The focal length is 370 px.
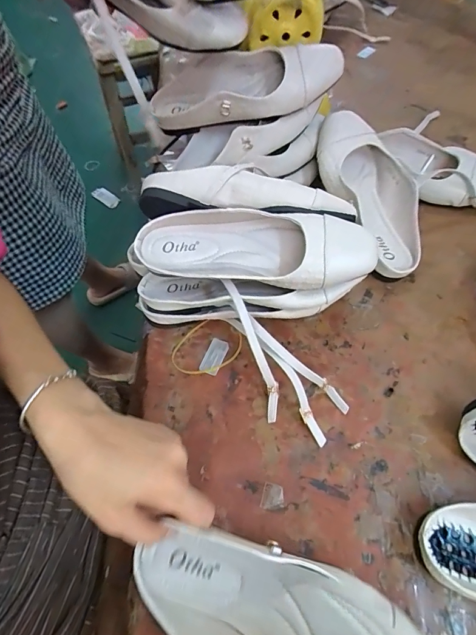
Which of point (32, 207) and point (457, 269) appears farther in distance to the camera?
point (32, 207)

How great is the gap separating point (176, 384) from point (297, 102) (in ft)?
1.165

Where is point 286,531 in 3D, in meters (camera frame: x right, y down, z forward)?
(0.041, 0.179, 0.311)

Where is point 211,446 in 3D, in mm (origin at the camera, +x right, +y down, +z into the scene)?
(-25, 120, 346)

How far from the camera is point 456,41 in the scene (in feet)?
2.363

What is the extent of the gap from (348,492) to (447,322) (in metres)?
0.217

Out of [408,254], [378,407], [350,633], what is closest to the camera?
[350,633]

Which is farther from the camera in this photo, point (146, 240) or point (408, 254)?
point (408, 254)

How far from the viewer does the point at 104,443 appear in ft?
0.873

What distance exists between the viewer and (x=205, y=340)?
0.408 m

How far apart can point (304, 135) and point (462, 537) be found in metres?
0.460

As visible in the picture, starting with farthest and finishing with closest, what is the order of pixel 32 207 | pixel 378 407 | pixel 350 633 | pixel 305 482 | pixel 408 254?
pixel 32 207 → pixel 408 254 → pixel 378 407 → pixel 305 482 → pixel 350 633

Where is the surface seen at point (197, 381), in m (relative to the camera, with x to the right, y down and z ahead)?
(-0.041, 0.066, 0.383)

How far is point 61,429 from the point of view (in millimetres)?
266

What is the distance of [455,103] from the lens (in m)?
0.633

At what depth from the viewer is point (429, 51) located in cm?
72.4

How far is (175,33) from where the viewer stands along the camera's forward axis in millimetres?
349

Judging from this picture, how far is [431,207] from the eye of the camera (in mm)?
500

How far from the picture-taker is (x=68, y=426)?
0.878 ft

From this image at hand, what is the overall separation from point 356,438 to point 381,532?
76 mm

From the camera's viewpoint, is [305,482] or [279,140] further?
[279,140]

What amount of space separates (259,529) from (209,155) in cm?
44.9

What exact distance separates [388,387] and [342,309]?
97mm
